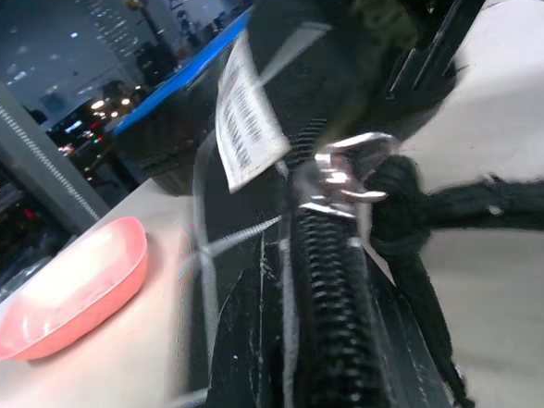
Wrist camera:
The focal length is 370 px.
[INFO] closer one (the white label at (250, 117), the surface at (275, 254)): The surface at (275, 254).
[INFO] the surface at (539, 349) distance to camera: 14 centimeters.
[INFO] the surface at (28, 336) depth: 32 centimeters.
[INFO] lens-to-surface at (259, 266) distance: 7 centimeters.
[INFO] the surface at (513, 190) depth (from camera): 6 centimeters.
[INFO] depth at the surface at (283, 148): 9 centimeters.
[INFO] distance the surface at (259, 266) to the white label at (250, 117): 5 centimeters.
